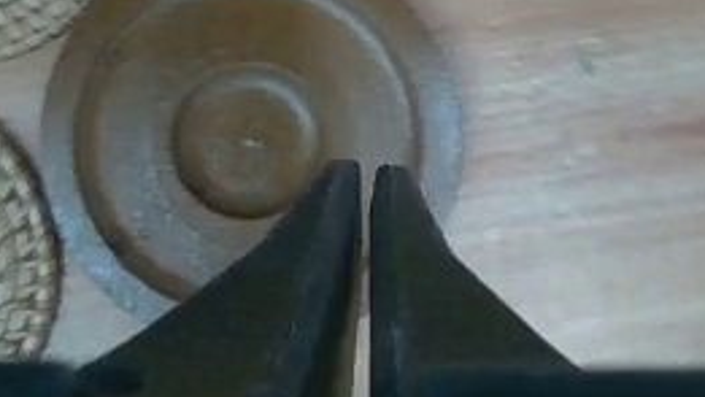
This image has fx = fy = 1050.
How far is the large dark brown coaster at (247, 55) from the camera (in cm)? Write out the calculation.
True size ~ 10.8 cm
Edge pixels: (46, 172), (427, 34)
Size in the image = sqrt((427 - 46)**2 + (172 - 34)**2) = 405 px
Distance = focal length * true size / size in the image = 1050 * 10.8 / 405 = 28.0 cm
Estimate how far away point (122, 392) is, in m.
0.072
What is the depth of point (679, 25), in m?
0.289
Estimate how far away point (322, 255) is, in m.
0.107
